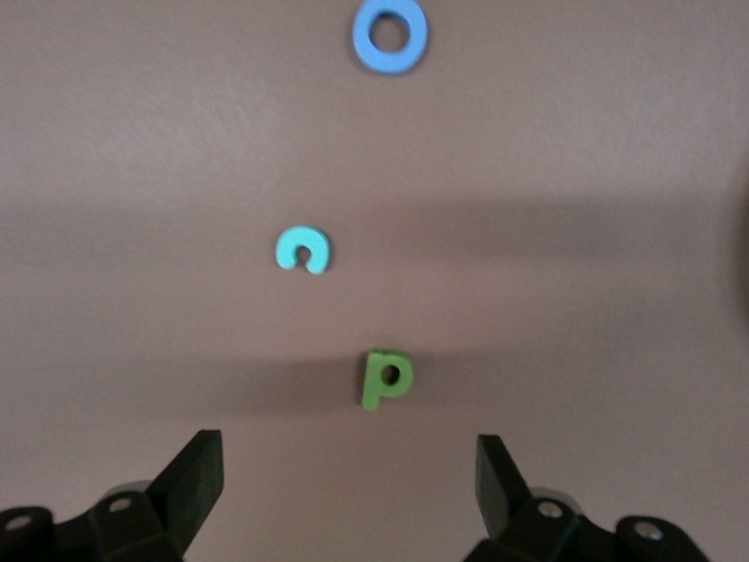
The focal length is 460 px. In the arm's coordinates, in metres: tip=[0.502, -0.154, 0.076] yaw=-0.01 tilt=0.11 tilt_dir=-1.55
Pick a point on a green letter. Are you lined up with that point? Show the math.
Green letter: pixel (385, 377)
Spot straight below the gripper: (358, 372)
Error right in the picture ≈ 0.015 m
Error up in the picture ≈ -0.003 m
Picture right, in the arm's axes = (cos(yaw), sin(yaw)) = (cos(-0.01), sin(-0.01)) = (1.000, -0.010)
Picture up, in the arm's axes = (-sin(yaw), cos(yaw)) = (0.010, 1.000)
Move = error right * picture right + error up * picture up = 0.015 * (1.000, -0.010) + (-0.003) * (0.010, 1.000) = (0.015, -0.003) m
Target = tip + move = (0.502, -0.154) + (0.015, -0.003) = (0.517, -0.157) m
Distance to move = sqrt(0.015^2 + (-0.003)^2) = 0.015 m
Lined up (within 0.02 m)? 0.015 < 0.02, so yes
